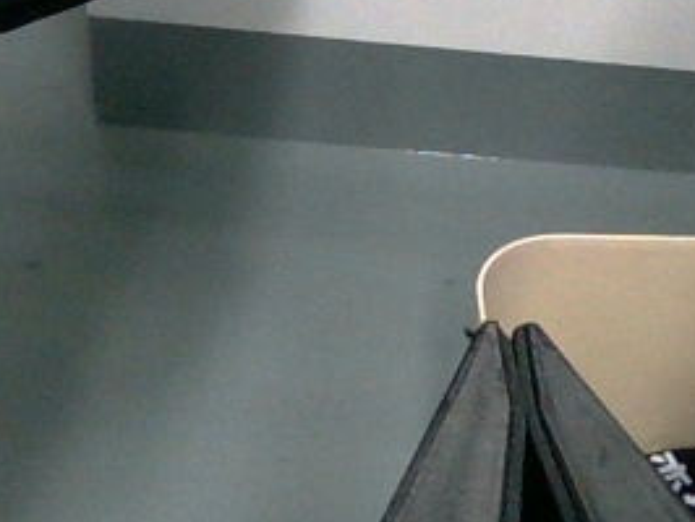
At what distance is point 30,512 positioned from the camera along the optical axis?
27.08 inches

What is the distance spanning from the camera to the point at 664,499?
0.077 meters

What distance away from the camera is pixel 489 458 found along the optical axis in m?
0.080

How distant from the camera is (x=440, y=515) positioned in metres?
0.074

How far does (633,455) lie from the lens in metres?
0.079

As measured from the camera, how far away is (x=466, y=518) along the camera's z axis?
0.074 metres

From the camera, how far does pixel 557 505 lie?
0.077 meters

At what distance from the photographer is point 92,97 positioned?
41.05 inches

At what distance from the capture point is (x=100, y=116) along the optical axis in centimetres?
106.2
